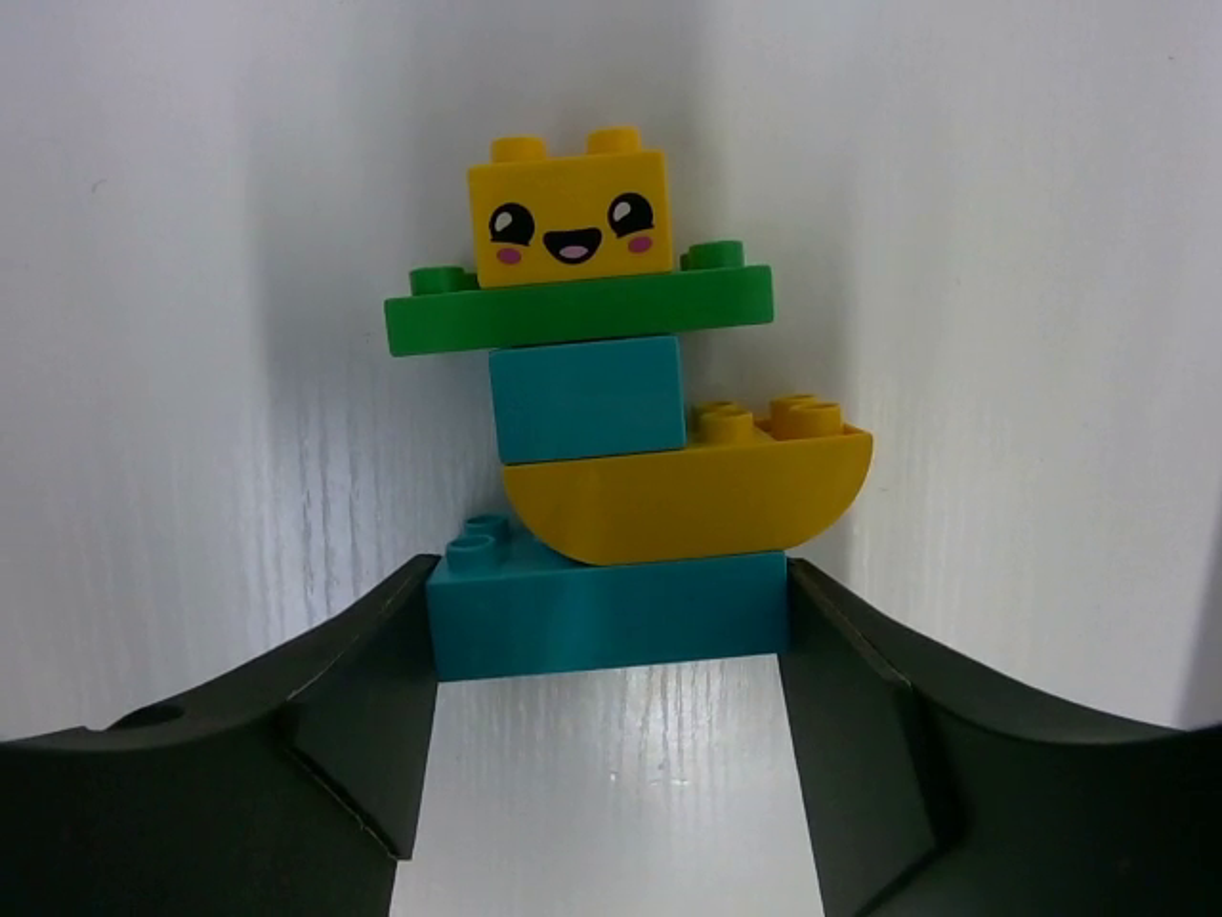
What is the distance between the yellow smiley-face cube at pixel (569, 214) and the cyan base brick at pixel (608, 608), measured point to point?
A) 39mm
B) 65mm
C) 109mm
B) 65mm
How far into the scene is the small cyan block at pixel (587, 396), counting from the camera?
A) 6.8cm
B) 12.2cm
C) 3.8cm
B) 12.2cm
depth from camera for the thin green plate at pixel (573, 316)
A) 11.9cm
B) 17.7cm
A) 11.9cm
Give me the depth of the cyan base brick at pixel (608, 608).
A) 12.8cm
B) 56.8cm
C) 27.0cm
A) 12.8cm
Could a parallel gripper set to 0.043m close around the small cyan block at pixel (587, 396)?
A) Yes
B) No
A) Yes
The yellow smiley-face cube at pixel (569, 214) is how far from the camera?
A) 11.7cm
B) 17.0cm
A) 11.7cm
